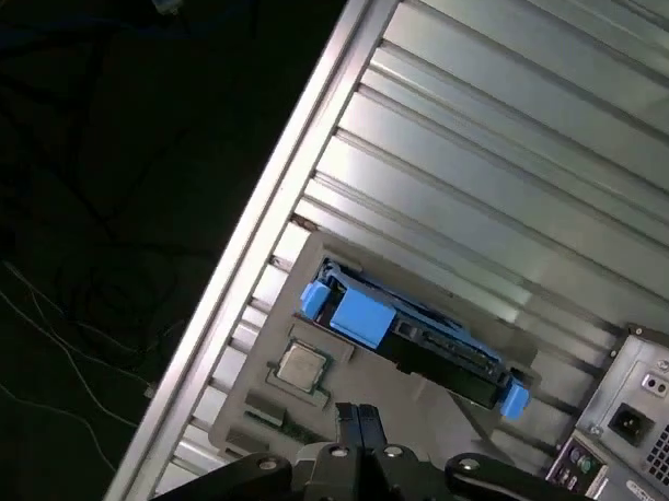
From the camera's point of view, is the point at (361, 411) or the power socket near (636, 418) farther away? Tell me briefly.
Looks like the power socket near (636, 418).
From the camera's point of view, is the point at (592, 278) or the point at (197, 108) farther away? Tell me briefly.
Looks like the point at (197, 108).
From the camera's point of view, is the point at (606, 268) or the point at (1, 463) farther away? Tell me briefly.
Looks like the point at (1, 463).
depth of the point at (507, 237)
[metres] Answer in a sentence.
It's 0.366 m away.
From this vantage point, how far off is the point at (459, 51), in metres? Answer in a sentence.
The camera is 0.355 m from the point at (459, 51).
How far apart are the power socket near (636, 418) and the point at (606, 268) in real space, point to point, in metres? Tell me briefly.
Estimated: 0.121 m.
